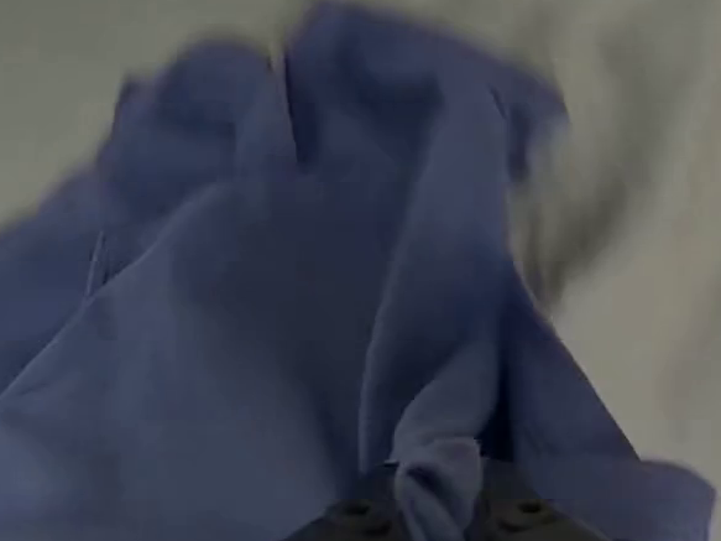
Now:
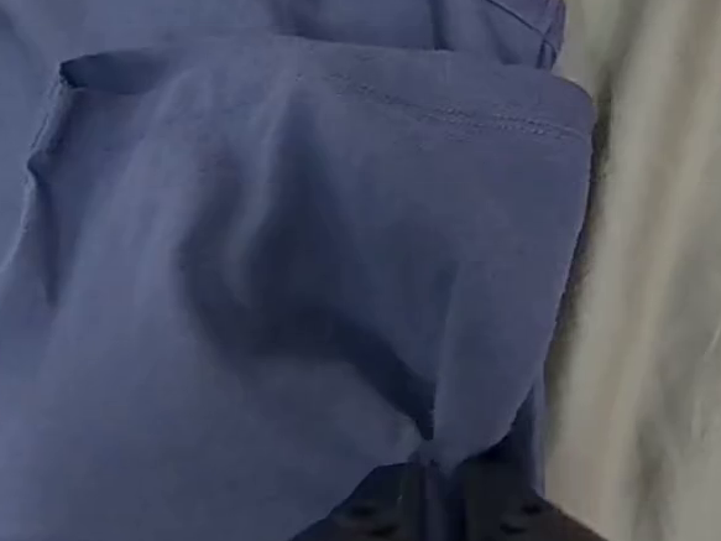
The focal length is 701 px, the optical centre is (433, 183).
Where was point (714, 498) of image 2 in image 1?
out of view
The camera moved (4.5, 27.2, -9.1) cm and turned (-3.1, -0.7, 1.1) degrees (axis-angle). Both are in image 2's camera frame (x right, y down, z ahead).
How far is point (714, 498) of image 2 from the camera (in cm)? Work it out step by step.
In image 1: out of view, so can't triangulate
Depth by eye ≈ 12.6 cm
